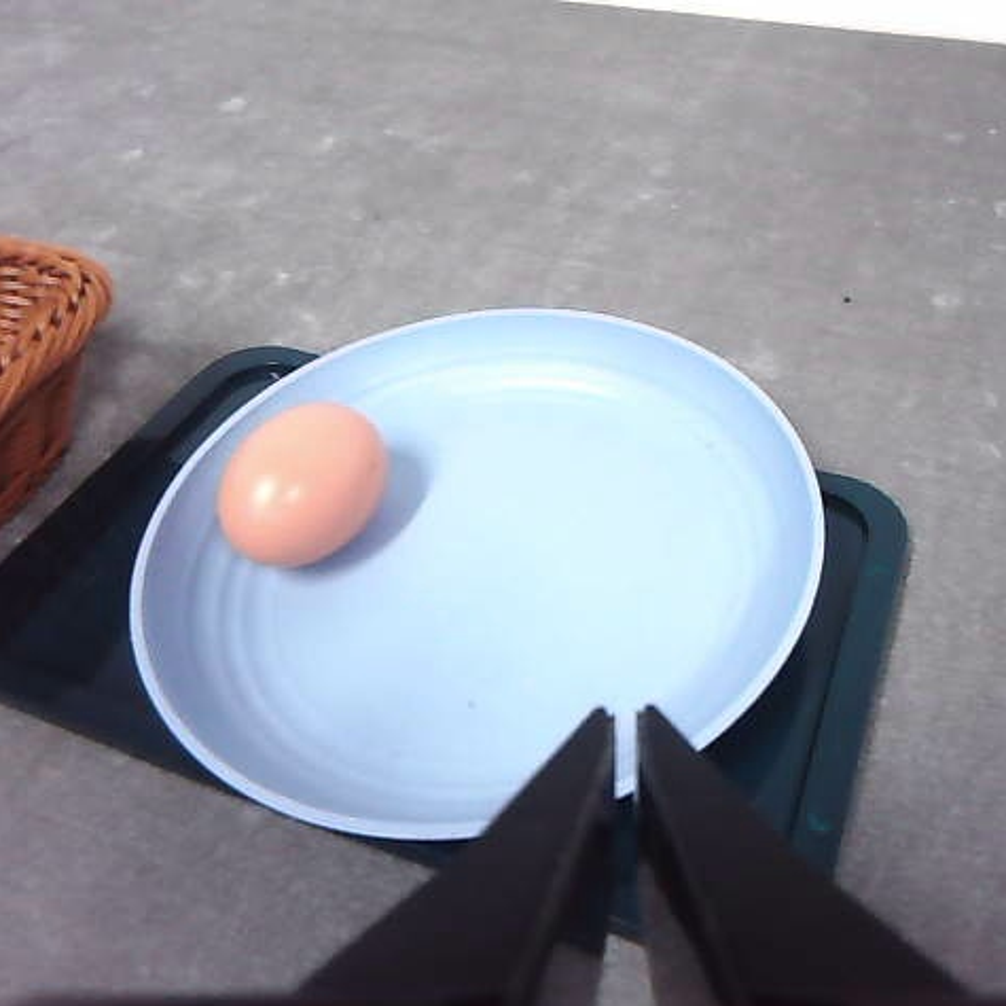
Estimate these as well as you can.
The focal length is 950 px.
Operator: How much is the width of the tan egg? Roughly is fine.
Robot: 56 mm
